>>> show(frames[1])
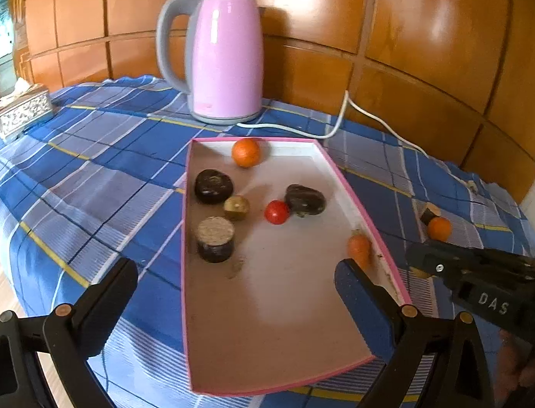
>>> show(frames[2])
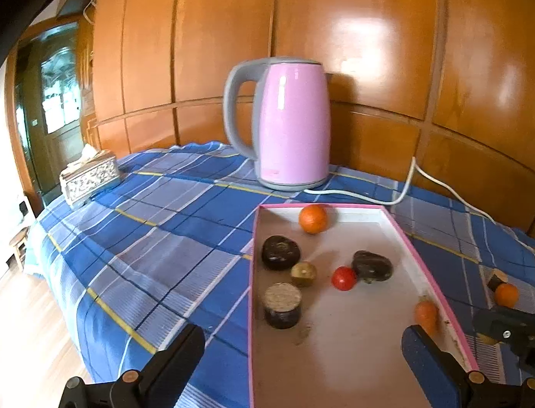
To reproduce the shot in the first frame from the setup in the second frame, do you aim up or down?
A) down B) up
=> A
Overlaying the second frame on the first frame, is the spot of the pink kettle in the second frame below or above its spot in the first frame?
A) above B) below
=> B
